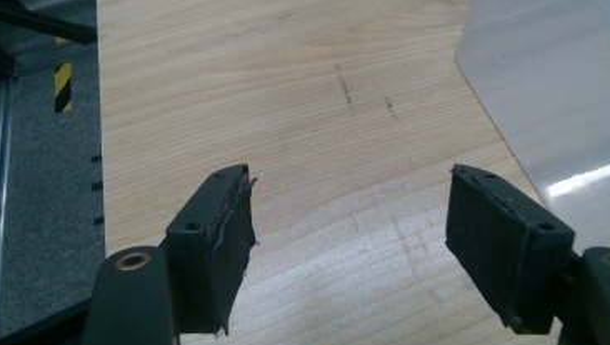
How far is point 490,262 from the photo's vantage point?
0.08 meters

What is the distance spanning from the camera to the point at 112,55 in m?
0.25

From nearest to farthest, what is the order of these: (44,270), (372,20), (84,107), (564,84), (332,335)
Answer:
(564,84), (332,335), (372,20), (44,270), (84,107)

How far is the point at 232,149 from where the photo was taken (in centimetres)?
20.8

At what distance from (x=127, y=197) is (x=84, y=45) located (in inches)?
46.01

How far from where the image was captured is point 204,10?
0.849 ft

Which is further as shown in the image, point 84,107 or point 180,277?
point 84,107

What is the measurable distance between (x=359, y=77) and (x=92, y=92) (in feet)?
3.48

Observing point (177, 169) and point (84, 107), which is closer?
point (177, 169)

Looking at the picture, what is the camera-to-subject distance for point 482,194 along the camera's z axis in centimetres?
8.4

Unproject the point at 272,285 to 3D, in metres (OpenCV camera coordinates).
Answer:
(-0.015, 0.054, 0.173)

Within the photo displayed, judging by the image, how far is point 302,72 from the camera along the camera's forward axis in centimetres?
22.4

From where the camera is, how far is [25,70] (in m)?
1.12

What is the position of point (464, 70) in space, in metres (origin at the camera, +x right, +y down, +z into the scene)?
(0.092, -0.059, 0.205)

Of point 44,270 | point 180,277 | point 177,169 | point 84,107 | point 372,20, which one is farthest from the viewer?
point 84,107

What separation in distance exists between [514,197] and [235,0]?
24.1 cm

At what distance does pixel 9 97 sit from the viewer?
1.08 meters

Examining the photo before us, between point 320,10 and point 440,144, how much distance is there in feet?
0.41

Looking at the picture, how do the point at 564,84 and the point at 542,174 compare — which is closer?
the point at 564,84

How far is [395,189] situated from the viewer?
0.18 m

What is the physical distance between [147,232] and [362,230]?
4.44 inches

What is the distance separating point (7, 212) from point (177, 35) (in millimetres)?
962

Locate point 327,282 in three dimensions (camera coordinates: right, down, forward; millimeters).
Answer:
(11, 52, 170)
